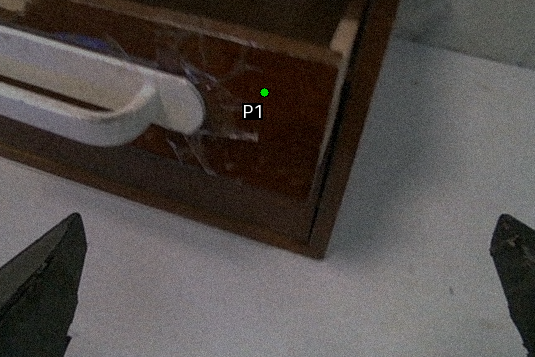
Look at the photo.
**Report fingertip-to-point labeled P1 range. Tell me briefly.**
The point labeled P1 is 108 mm away.

